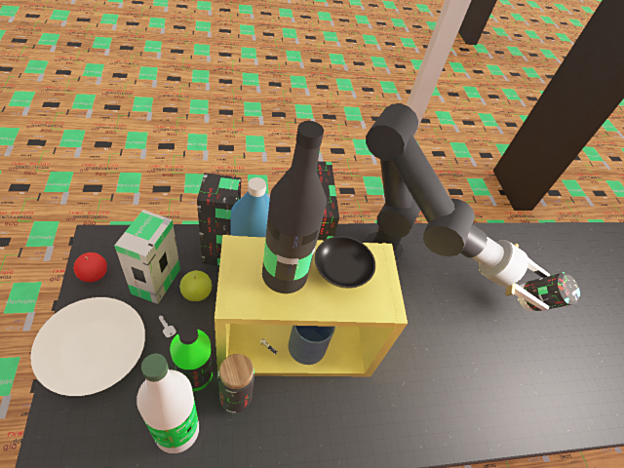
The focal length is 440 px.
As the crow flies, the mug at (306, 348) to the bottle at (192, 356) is 20.8 cm.
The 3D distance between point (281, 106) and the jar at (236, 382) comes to 201.4 cm.
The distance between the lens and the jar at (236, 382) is 70.2 cm.
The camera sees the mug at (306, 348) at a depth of 80.9 cm.
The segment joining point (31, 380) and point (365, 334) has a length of 115.7 cm.
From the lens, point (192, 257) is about 100.1 cm away.
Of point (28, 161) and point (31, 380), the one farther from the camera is point (28, 161).
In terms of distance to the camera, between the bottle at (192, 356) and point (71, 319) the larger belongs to point (71, 319).
